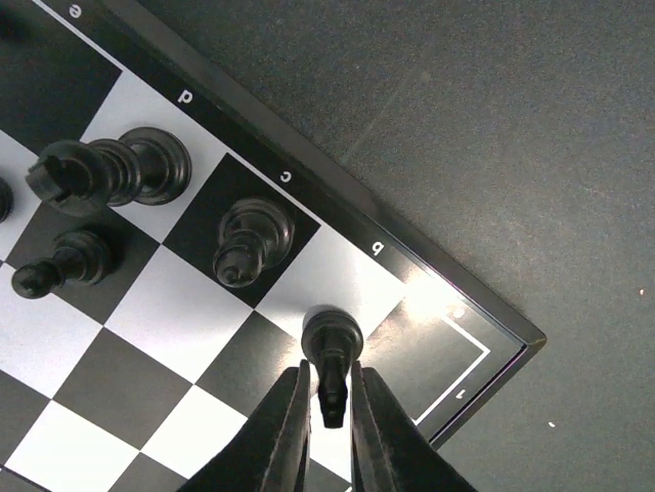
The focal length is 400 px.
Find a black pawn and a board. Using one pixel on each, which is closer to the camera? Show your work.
Black pawn: pixel (80, 261), depth ≈ 10.1 cm
Board: pixel (133, 374), depth ≈ 12.1 cm
Compare the depths: 10.1 < 12.1
Answer: black pawn
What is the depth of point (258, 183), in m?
0.106
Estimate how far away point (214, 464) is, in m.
0.053
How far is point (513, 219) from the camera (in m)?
0.127
